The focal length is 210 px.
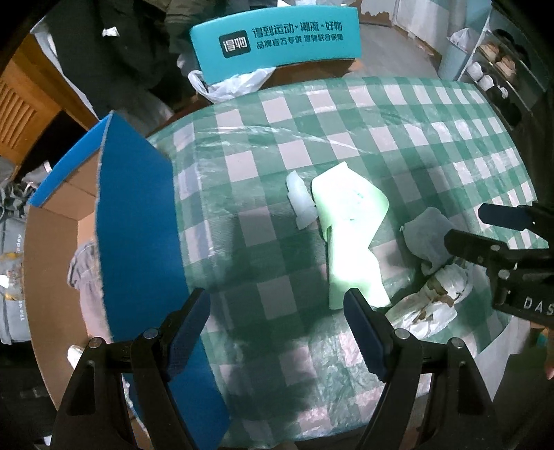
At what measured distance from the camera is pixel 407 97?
222 millimetres

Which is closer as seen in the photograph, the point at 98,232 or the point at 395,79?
the point at 98,232

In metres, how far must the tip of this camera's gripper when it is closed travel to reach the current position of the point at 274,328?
0.068

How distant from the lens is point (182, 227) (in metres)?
0.204

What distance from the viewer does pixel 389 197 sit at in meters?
0.209

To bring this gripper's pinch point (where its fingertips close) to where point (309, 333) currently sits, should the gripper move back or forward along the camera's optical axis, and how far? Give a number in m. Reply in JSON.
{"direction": "forward", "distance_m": 0.045}

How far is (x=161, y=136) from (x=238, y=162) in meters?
0.125

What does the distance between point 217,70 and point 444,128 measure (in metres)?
0.404

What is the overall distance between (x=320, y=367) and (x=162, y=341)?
0.154m

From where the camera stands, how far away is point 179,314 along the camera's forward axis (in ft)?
0.277

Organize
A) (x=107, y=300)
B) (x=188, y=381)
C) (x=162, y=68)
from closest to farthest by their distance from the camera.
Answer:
(x=107, y=300), (x=188, y=381), (x=162, y=68)

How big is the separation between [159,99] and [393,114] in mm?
705

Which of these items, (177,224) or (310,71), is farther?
(310,71)

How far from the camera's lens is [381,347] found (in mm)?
65

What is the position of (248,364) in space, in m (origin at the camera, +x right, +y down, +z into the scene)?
(-0.025, 0.119, 0.166)

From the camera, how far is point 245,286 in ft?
0.607

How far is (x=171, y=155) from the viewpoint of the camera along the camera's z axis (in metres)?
0.227

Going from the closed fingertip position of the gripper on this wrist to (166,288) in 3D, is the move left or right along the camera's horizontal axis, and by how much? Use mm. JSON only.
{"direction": "left", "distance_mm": 89}

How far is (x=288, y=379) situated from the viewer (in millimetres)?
162

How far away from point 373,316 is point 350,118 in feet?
0.773

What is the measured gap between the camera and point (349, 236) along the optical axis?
178 mm

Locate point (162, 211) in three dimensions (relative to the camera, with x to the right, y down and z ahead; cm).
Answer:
(-10.9, -2.1, 18.3)

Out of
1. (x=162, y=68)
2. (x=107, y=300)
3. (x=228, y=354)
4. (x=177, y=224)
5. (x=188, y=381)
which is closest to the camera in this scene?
(x=107, y=300)

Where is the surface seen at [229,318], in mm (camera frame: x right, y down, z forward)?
(-42, 77, 177)

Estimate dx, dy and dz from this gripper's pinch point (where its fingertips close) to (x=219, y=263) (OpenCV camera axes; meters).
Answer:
(-0.051, -0.007, 0.058)

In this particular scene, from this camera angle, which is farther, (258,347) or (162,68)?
(162,68)

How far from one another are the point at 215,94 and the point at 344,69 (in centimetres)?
31.5
